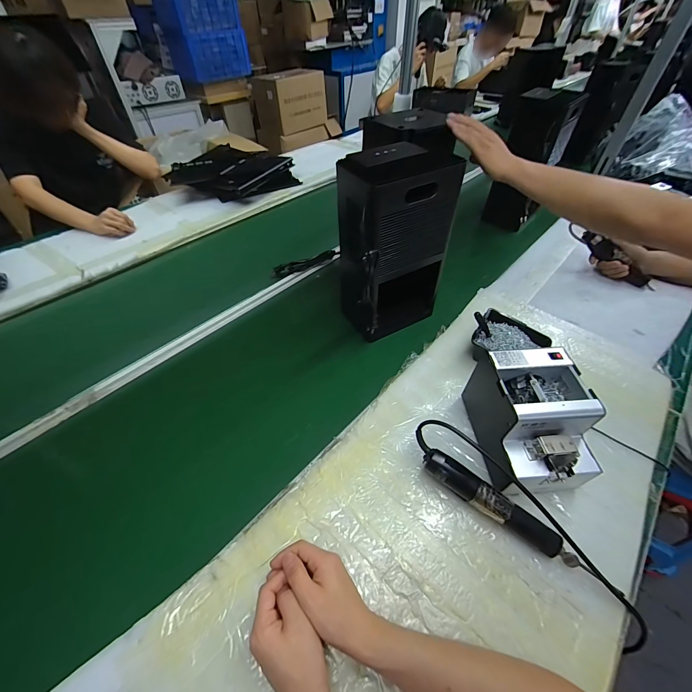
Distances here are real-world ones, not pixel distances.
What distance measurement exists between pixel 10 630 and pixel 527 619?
68.9cm

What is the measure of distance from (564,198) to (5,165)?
1.72 metres

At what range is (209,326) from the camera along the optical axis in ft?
2.54

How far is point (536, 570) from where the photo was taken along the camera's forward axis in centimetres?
43.0

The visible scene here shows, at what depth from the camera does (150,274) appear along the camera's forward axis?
105.3 centimetres

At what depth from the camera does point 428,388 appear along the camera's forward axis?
2.076ft

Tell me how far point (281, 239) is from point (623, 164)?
51.27 inches

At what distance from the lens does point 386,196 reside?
51.3cm

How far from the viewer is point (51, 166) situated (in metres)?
1.15

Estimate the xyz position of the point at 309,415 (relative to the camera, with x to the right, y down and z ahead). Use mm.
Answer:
(-91, 173, 792)

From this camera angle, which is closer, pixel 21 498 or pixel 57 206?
pixel 21 498

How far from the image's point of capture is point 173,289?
3.621 ft

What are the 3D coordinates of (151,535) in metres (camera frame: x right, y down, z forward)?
(-0.383, 0.373, 0.627)

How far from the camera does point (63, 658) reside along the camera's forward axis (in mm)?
478

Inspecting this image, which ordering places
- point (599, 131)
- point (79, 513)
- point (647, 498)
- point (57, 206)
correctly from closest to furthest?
point (647, 498) → point (79, 513) → point (57, 206) → point (599, 131)

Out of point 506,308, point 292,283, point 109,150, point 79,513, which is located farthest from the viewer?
point 109,150

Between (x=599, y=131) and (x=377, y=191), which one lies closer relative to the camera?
(x=377, y=191)

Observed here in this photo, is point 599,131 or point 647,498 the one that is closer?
point 647,498

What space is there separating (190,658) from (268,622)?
12.6 cm

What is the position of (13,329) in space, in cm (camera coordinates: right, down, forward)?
(-89.0, -4.5, 85.3)

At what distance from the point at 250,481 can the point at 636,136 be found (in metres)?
1.87

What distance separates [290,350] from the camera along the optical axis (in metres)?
0.82

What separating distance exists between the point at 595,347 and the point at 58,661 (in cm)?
110.4
